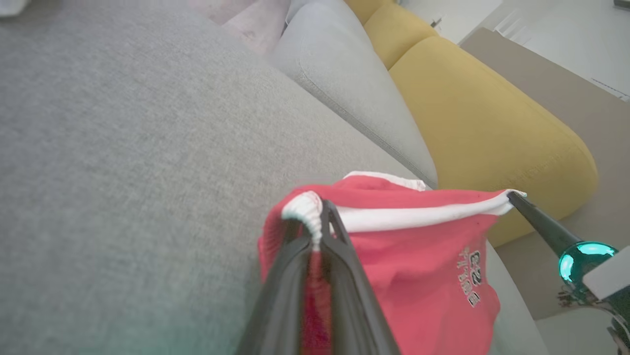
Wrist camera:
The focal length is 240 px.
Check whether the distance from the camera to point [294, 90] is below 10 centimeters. no
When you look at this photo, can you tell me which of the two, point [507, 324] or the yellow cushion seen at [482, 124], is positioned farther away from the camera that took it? The yellow cushion seen at [482, 124] is the farther one.
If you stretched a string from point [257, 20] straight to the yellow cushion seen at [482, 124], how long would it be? 1.399 meters or so.
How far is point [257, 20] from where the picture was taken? 1.456 meters from the camera.
